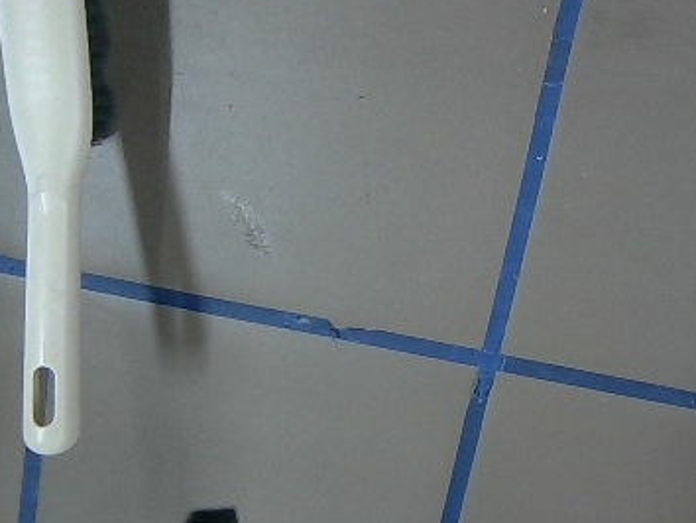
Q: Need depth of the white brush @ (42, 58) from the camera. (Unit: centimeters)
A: I'd estimate 42 cm.
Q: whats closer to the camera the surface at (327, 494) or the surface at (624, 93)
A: Closer: the surface at (624, 93)
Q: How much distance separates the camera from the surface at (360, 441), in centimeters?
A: About 53 cm from the camera.
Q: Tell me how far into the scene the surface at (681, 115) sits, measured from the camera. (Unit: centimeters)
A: Close to 44 cm.
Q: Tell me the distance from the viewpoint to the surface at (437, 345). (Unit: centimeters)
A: 50 cm or so.
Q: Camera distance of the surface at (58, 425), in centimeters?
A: It's roughly 47 cm from the lens.
